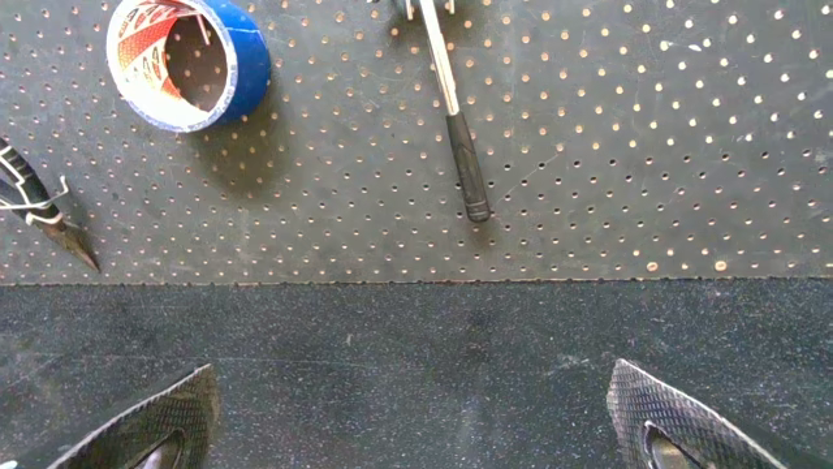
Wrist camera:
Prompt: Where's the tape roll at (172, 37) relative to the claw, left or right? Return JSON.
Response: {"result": "left"}

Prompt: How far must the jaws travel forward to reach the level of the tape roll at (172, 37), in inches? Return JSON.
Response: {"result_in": 10.6}

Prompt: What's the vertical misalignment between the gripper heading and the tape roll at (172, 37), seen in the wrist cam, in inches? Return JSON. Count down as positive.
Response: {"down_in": -2.2}

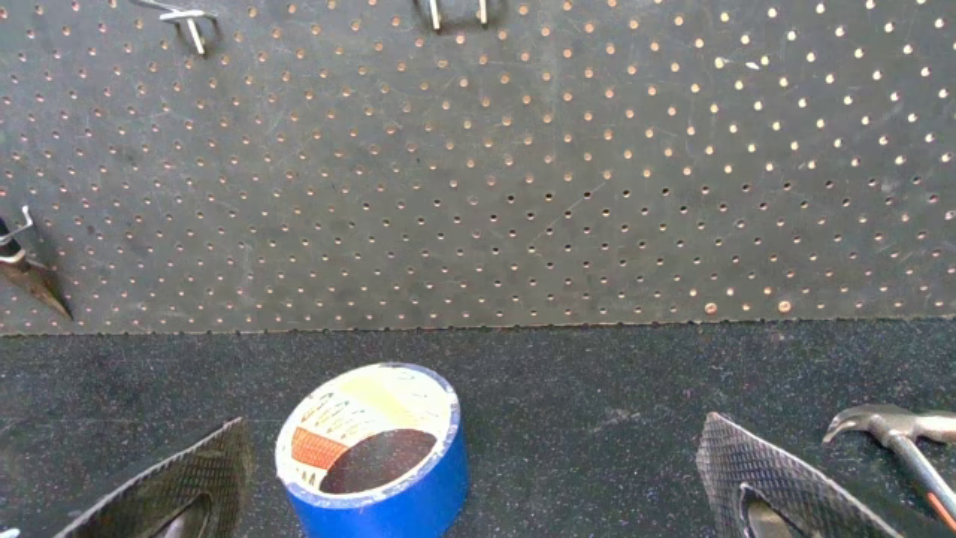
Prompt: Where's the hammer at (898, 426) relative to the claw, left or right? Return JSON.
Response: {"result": "right"}

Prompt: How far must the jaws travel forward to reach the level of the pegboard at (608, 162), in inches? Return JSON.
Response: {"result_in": 9.4}

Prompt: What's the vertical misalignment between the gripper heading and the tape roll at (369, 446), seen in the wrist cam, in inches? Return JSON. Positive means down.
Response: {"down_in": 6.0}

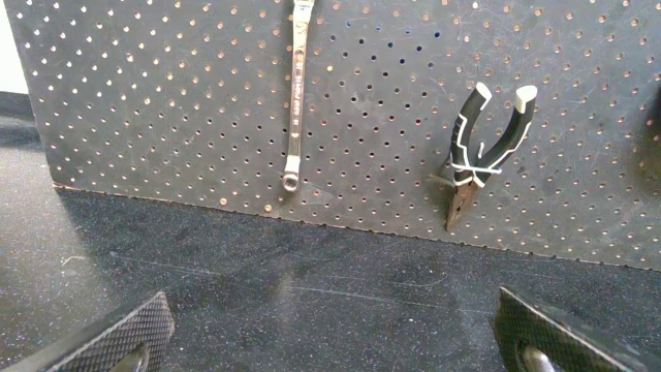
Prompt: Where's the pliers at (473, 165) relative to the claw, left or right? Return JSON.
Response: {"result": "right"}

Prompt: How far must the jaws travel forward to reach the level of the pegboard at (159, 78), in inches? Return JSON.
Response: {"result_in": 10.3}

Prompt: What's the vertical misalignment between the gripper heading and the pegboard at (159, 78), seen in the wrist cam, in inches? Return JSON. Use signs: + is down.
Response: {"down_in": -0.9}

